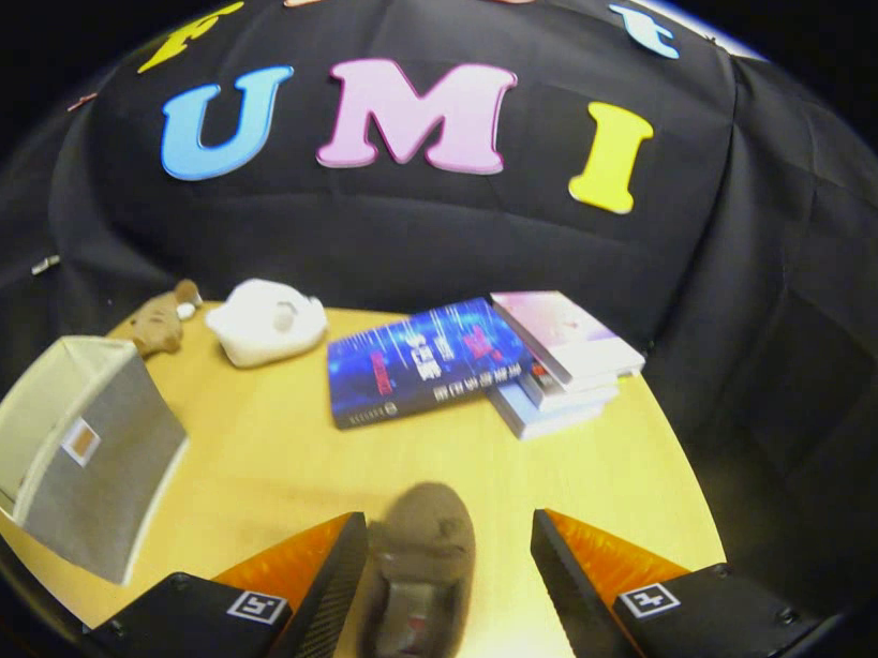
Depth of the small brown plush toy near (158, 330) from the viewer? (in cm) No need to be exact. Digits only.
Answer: 48
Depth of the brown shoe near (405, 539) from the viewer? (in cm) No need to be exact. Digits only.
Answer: 25
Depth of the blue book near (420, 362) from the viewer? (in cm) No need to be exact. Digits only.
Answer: 46
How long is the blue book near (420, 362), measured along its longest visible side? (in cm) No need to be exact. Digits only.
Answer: 27
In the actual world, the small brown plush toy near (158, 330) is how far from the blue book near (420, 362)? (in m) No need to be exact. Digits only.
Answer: 0.52
